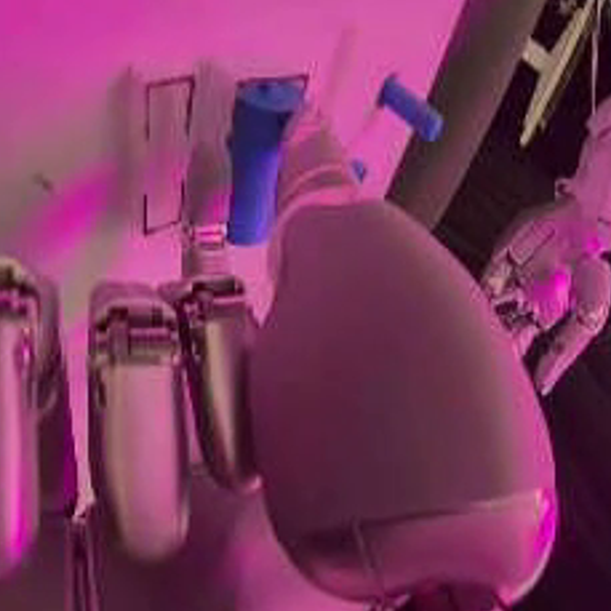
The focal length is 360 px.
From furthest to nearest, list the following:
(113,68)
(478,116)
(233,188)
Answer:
(478,116) → (233,188) → (113,68)

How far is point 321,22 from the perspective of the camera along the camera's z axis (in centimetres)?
15.2

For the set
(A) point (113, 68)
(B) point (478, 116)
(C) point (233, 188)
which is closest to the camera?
(A) point (113, 68)

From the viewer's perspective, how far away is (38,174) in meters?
0.099

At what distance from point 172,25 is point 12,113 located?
0.060 meters

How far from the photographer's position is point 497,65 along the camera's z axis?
42.4 cm

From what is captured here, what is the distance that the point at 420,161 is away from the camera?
0.398 m

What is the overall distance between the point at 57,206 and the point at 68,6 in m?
0.060

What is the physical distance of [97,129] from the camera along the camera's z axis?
0.107 metres

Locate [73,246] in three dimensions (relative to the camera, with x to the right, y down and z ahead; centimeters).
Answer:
(-9.5, -1.7, 12.8)

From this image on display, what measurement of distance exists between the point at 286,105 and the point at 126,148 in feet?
0.209

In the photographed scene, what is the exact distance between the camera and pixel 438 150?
0.432 meters

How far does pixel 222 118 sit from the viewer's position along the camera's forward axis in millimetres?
128

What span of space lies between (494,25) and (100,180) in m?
0.432

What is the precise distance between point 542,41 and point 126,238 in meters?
1.638

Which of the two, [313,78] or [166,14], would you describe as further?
[313,78]

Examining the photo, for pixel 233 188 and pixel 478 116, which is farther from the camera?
pixel 478 116

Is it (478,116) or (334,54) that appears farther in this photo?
(478,116)

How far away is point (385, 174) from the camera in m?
0.323

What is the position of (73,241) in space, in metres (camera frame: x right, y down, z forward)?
(-0.095, -0.019, 0.126)

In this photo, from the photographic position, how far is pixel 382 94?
0.714 feet

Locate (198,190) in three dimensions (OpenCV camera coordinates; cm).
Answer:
(-4.5, -3.9, 14.4)
